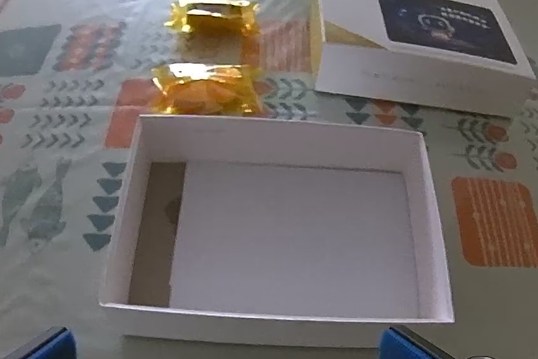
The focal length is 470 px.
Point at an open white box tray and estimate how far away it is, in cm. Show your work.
Location: (133, 195)
Edges: (274, 345), (286, 119)
Span in the image = √((286 - 274)² + (345 - 119)²) = 226 px
True span ≈ 18.7 cm
Depth = focal length · true span / span in the image = 470 · 18.7 / 226 = 38.9 cm
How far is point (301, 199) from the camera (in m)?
0.422
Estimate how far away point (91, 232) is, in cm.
41.9
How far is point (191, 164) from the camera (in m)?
0.442
